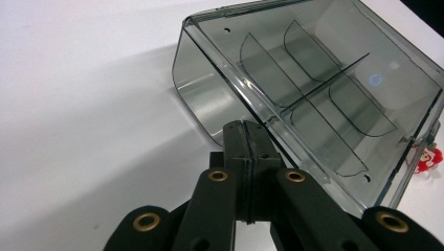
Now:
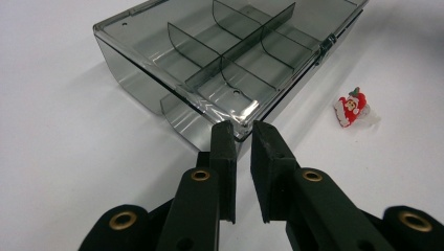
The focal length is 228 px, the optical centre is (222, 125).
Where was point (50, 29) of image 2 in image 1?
out of view
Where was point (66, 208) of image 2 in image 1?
[179, 182]
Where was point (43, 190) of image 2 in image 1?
[155, 156]
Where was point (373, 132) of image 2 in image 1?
[429, 185]
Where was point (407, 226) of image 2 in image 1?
on the gripper
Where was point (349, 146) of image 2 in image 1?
[412, 192]
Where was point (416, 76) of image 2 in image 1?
out of view
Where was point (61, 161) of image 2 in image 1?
[171, 130]
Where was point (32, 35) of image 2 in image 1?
out of view
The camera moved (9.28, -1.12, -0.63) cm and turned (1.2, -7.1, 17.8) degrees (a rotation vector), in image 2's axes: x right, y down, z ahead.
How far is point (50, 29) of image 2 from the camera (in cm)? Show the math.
Same point in image 1: out of view, so can't triangulate
Depth ≈ 21.4 cm
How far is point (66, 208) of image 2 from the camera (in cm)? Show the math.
Same point in image 1: (179, 182)
Lens distortion: small
With the camera's turn undone = (179, 182) rotated by (-1.2, 7.1, -17.8) degrees = (227, 192)
Parallax in x = 227 - 66 = 161 px
Pixels from centre = 227 - 222 = 5 px
Depth = (focal length × move right - pixels from centre × move ahead) / parallax = (228 × 9.28 - 5 × (-0.63)) / 161 = (2115.84 - (-3.15)) / 161 = 2118.99 / 161 = 13.2 cm
